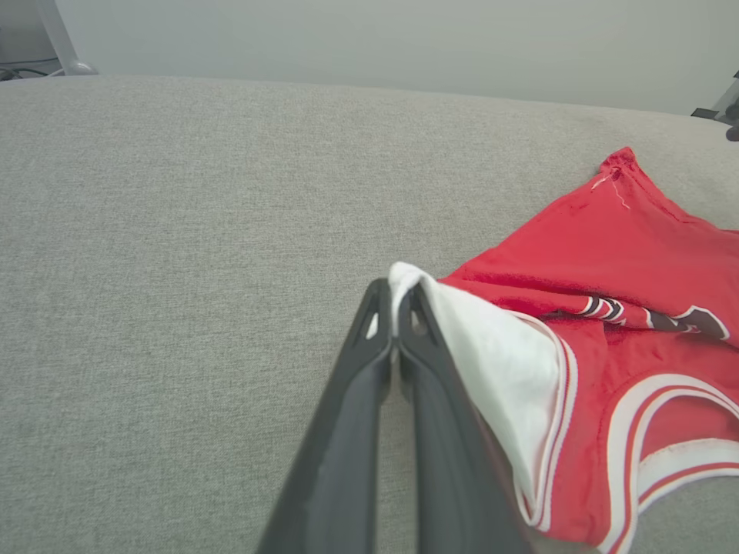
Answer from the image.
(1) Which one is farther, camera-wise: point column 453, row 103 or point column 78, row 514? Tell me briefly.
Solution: Point column 453, row 103, I'd say.
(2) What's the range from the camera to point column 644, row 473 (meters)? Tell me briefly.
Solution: Somewhere near 0.200 m.
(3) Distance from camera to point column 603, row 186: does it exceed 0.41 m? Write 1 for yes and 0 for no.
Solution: 0
